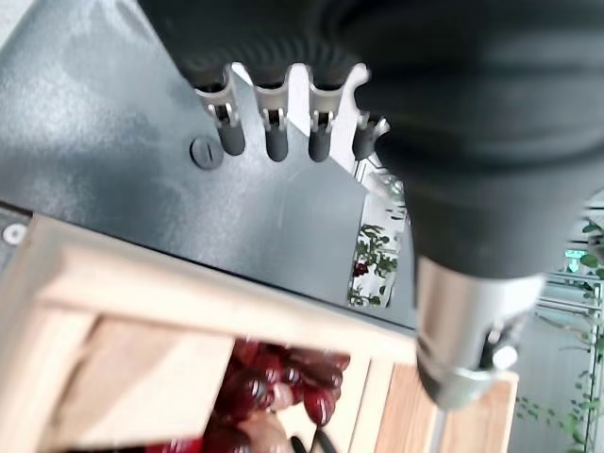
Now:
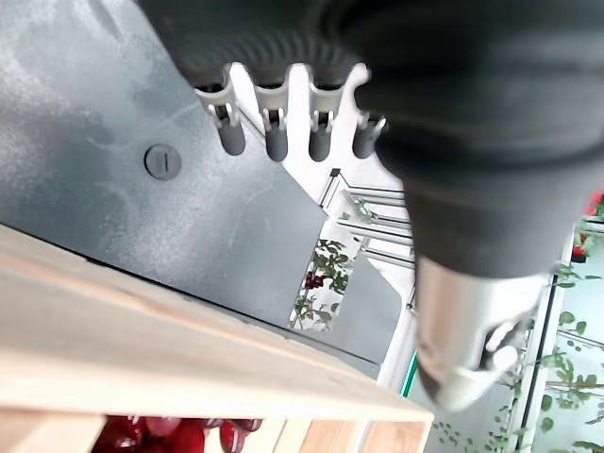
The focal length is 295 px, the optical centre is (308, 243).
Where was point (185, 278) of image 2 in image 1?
[245, 264]
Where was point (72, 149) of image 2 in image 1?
[127, 150]
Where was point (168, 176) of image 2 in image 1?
[214, 166]
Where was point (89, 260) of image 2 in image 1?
[159, 252]
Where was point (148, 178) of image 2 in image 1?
[196, 170]
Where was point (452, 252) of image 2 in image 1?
on the gripper
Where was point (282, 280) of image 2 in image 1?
[334, 259]
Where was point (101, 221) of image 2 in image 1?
[163, 215]
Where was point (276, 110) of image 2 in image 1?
on the gripper
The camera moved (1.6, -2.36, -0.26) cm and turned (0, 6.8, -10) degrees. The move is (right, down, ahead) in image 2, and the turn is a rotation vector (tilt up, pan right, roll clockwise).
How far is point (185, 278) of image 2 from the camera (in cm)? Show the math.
Same point in image 1: (245, 264)
Lens distortion: small
With the camera's turn undone = (245, 264) rotated by (0, -6.8, 10) degrees = (205, 250)
Disparity in y = 250 − 278 = -28 px
Pixels from centre = 250 − 243 = 7 px
Depth = (focal length × move down − pixels from centre × move ahead) ÷ disparity = (295 × (-2.36) − 7 × (-0.26)) ÷ (-28) = (-696.2 − (-1.82)) ÷ (-28) = -694.38 ÷ (-28) = 24.8 cm
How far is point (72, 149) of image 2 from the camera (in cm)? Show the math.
Same point in image 1: (127, 150)
Lens distortion: small
With the camera's turn undone = (127, 150) rotated by (0, -6.8, 10) degrees = (96, 107)
Disparity in y = 107 − 149 = -42 px
Pixels from centre = 107 − 243 = -136 px
Depth = (focal length × move down − pixels from centre × move ahead) ÷ disparity = (295 × (-2.36) − (-136) × (-0.26)) ÷ (-42) = (-696.2 − 35.36) ÷ (-42) = -731.56 ÷ (-42) = 17.4 cm
